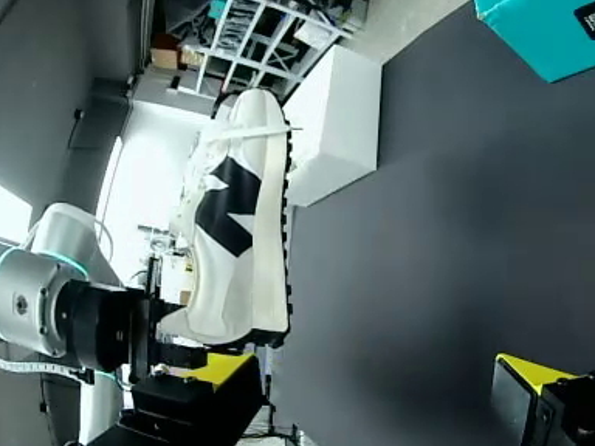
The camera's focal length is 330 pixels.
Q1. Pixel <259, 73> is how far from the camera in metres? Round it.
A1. 4.29 m

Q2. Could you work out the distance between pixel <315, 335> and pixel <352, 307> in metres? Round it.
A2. 0.20 m

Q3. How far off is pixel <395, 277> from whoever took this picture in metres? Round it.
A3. 0.55 m

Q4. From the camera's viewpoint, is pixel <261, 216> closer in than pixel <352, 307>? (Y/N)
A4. Y

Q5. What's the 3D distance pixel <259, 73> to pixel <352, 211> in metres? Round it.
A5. 4.18 m

